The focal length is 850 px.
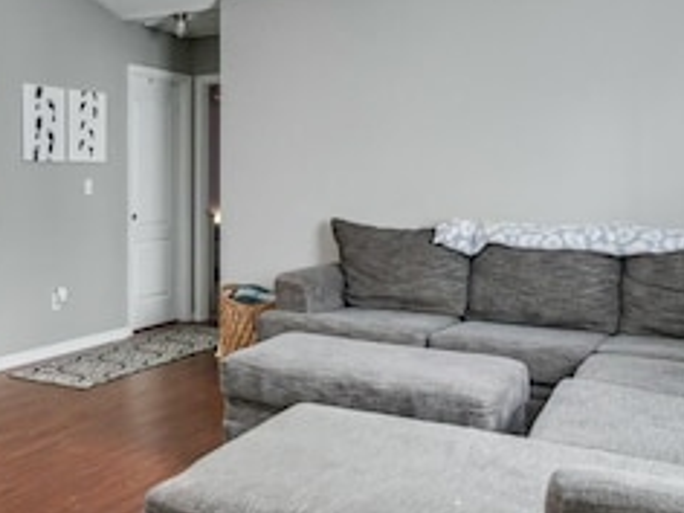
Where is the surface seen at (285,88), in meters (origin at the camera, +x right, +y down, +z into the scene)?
(-0.39, -1.07, 5.49)

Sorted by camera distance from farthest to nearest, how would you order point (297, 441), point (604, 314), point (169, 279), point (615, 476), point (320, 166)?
point (169, 279) > point (320, 166) > point (604, 314) > point (297, 441) > point (615, 476)

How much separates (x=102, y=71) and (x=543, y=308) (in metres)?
3.42

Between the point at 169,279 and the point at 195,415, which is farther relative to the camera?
the point at 169,279

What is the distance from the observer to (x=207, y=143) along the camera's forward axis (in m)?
7.14

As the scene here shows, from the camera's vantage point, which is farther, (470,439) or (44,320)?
(44,320)

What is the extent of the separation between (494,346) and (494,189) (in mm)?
1254

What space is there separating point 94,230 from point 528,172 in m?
2.90

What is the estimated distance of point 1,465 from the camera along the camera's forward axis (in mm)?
3285

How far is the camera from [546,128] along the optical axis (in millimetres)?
4922

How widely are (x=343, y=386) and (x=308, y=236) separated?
2368mm

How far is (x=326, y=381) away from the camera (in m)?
3.22

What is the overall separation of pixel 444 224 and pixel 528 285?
2.02 ft

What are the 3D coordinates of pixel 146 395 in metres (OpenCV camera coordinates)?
(-1.08, 0.76, 4.55)

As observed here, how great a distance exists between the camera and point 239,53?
220 inches

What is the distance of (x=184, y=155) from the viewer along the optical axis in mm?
7044

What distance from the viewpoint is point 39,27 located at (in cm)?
533

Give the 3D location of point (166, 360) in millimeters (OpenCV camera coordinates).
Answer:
(-1151, 677, 5432)

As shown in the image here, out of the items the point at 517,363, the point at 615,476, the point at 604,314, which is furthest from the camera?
the point at 604,314

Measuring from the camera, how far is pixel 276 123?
5.52m

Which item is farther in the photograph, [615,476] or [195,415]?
[195,415]

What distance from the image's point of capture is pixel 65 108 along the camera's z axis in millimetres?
5554

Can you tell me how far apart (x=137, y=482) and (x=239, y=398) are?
20.3 inches
